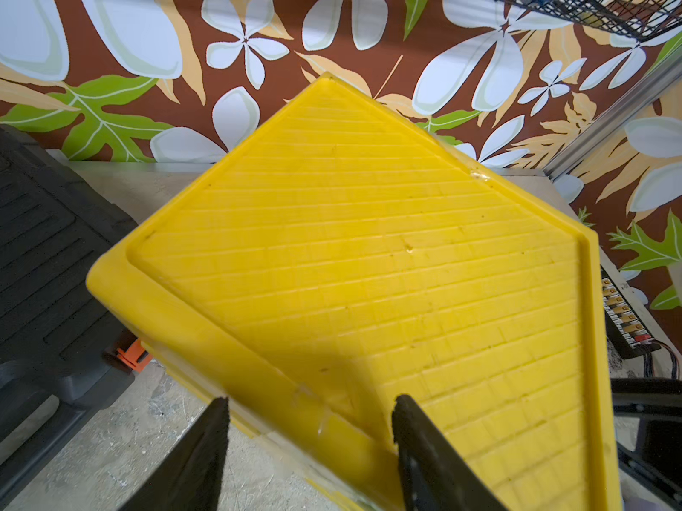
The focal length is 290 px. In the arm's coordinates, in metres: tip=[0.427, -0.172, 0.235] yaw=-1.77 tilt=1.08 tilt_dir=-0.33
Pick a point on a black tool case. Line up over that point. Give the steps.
Black tool case: pixel (15, 339)
Going straight down, the gripper lands at: (315, 413)
Error right in the picture ≈ -0.187 m
Error up in the picture ≈ 0.055 m
Picture right, in the arm's axes = (cos(yaw), sin(yaw)) = (cos(-1.77), sin(-1.77)) = (-0.198, -0.980)
Picture up, in the arm's axes = (-sin(yaw), cos(yaw)) = (0.980, -0.198)
Move = error right * picture right + error up * picture up = -0.187 * (-0.198, -0.980) + 0.055 * (0.980, -0.198) = (0.091, 0.172) m
Goal = tip + move = (0.427, -0.172) + (0.091, 0.172) = (0.518, 0.000) m
Length of the move = sqrt(0.091^2 + 0.172^2) = 0.195 m
Lined up before the move (within 0.02 m)? 0.195 >= 0.02, so no
